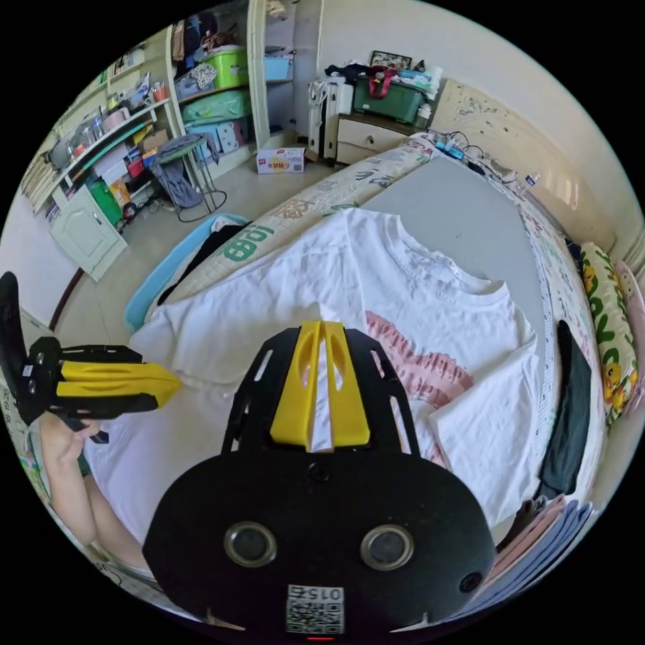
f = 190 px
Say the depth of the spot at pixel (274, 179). approximately 2019 mm
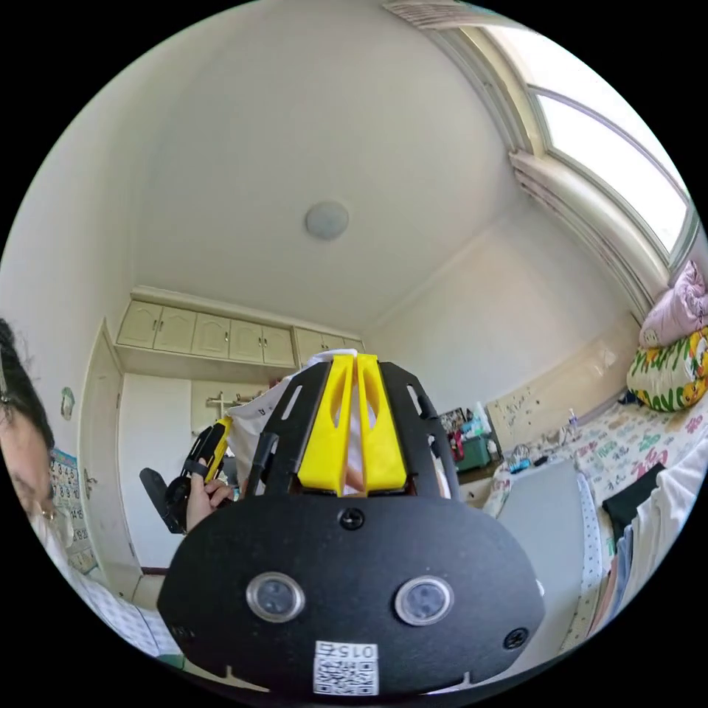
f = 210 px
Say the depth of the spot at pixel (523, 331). approximately 3047 mm
